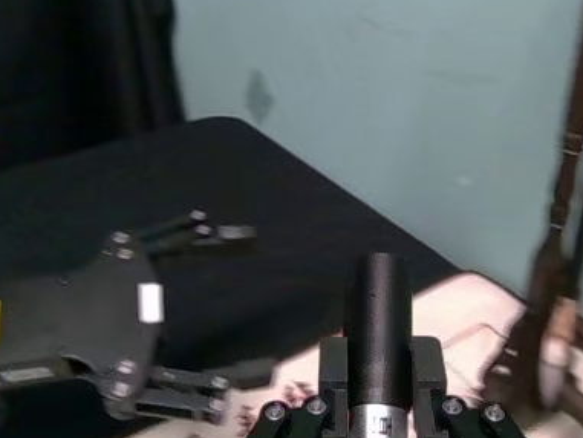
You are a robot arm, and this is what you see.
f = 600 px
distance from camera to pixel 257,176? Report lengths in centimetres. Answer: 65.8 cm
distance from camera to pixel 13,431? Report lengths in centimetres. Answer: 40.7 cm
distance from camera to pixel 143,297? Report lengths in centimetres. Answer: 30.1 cm
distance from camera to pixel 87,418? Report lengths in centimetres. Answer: 40.9 cm
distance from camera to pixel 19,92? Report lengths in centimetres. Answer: 85.1 cm
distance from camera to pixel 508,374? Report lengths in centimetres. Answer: 33.3 cm
